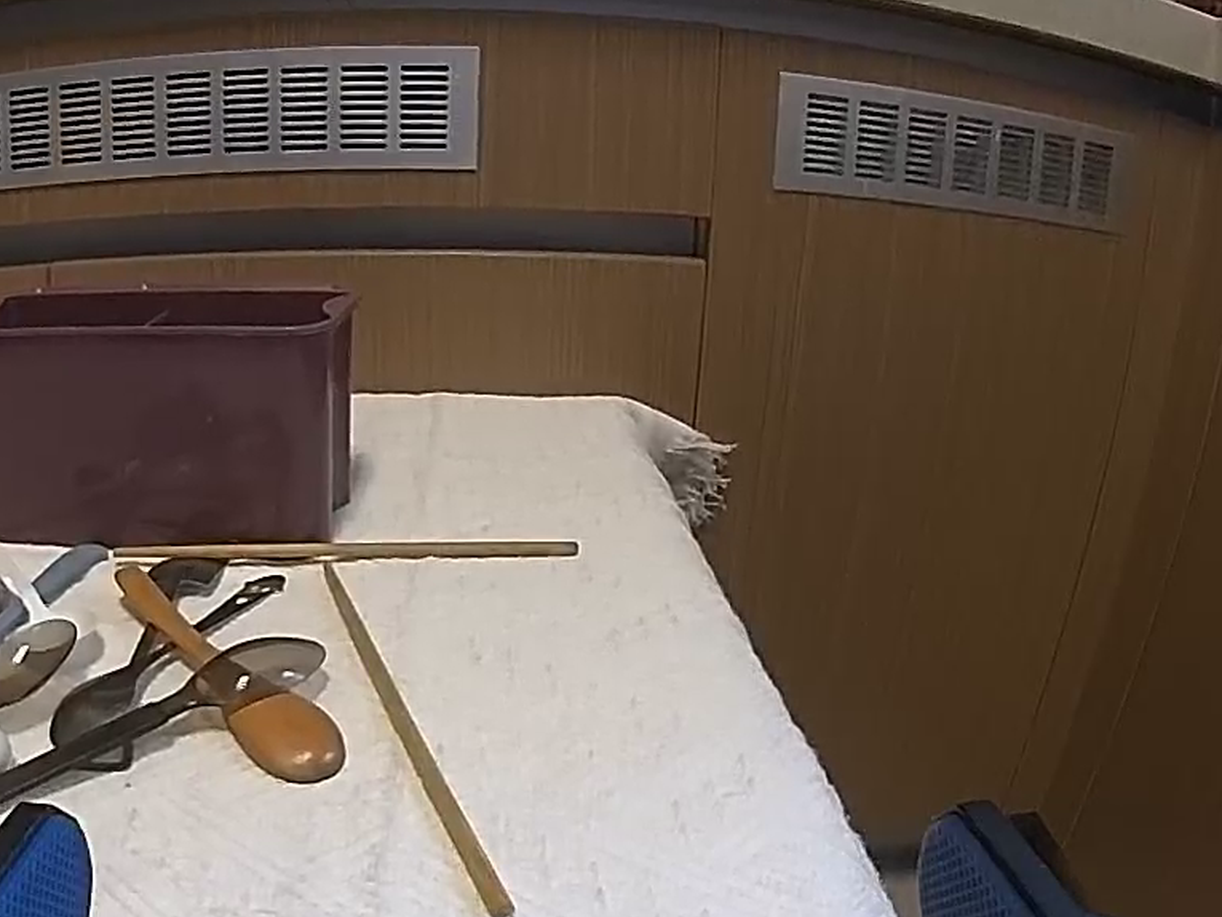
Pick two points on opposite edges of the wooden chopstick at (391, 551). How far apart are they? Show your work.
Real size ≈ 20.4 cm
Edges: (118, 553), (577, 551)
Apparent size = √((577 − 118)² + (553 − 551)²) = 459 px
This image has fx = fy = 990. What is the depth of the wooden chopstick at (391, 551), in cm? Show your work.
Depth = focal length × real size / apparent size = 990 × 20.4 / 459 = 44.0 cm
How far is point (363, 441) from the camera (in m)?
0.560
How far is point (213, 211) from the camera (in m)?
0.591
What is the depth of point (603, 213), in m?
0.604
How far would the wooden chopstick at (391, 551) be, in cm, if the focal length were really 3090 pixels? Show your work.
Depth = focal length × real size / apparent size = 3090 × 20.4 / 459 = 137.3 cm
